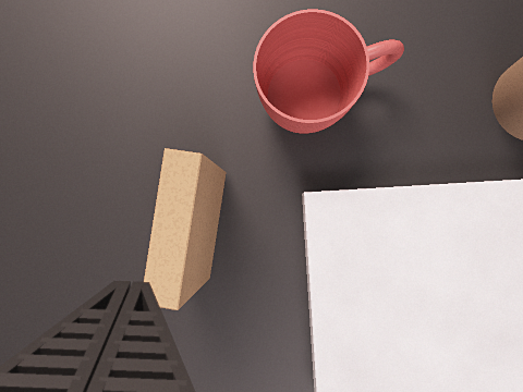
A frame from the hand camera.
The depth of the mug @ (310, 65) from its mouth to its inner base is 7.8cm.
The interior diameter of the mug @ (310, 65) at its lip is 7.6cm.
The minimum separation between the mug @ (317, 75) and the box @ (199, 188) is 5.5cm.
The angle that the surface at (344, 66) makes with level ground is 83 degrees.
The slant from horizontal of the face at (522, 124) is 86 degrees.
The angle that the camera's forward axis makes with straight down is 3 degrees.
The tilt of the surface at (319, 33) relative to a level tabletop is 87 degrees.
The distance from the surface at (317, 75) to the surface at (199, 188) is 17.5cm.
